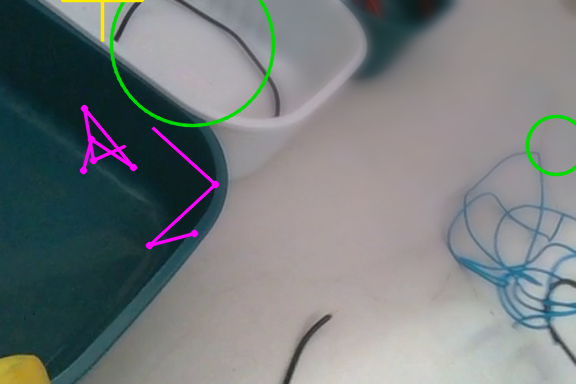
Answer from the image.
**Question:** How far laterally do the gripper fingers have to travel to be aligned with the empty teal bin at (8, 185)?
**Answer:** I'd say 0.148 m to the left.

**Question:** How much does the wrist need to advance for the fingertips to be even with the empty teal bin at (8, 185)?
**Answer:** 0.162 m ahead.

